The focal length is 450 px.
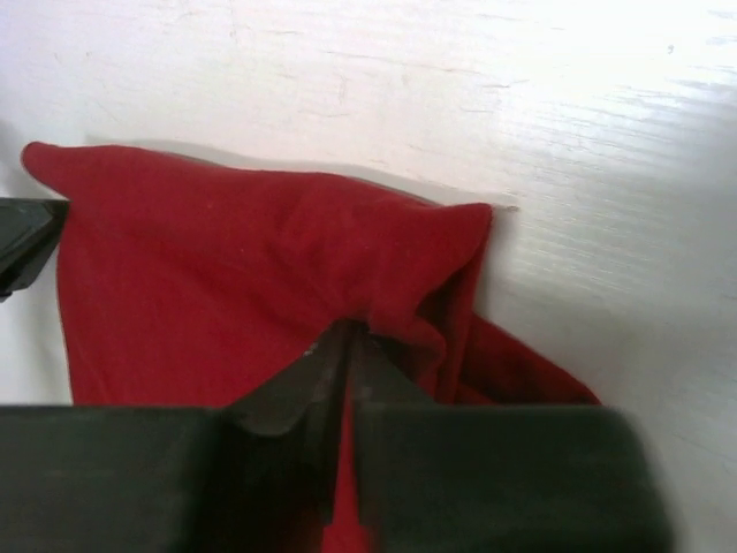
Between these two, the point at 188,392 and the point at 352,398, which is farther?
the point at 188,392

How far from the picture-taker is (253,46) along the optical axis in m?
0.158

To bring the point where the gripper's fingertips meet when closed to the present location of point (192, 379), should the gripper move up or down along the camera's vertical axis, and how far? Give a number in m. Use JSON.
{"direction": "down", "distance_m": 0.029}

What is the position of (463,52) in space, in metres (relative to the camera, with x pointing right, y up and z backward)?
(0.024, 0.059, -0.115)

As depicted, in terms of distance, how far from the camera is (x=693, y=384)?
0.103 meters

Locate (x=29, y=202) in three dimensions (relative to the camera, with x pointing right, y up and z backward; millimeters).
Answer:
(-210, 50, -276)

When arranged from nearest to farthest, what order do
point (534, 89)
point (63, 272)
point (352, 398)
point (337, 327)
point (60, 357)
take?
1. point (352, 398)
2. point (534, 89)
3. point (337, 327)
4. point (63, 272)
5. point (60, 357)

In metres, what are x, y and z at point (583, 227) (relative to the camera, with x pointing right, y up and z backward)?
(0.052, 0.014, -0.109)

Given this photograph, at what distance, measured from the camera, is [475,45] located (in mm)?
112

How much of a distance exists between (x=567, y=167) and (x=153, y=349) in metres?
0.209

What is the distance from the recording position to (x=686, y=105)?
0.091 m

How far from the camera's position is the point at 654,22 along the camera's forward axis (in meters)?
0.090

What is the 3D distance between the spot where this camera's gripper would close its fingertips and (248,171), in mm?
76

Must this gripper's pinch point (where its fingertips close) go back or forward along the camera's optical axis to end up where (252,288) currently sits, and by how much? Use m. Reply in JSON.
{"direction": "forward", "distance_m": 0.023}

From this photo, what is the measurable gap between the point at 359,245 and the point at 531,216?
48 millimetres

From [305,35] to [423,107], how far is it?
50mm

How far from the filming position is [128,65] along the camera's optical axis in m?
0.208

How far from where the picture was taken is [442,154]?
0.412 feet

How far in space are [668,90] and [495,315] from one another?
0.066 m

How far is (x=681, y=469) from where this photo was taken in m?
0.110

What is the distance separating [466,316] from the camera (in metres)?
0.123

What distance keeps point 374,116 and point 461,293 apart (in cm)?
5.9

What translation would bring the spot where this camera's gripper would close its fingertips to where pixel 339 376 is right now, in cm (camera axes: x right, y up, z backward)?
(0.0, -0.4, 4.9)

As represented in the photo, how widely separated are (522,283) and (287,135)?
9.5 cm

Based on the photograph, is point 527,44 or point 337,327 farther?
point 337,327

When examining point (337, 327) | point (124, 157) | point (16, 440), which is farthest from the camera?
point (124, 157)

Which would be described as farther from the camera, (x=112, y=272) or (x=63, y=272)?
(x=63, y=272)
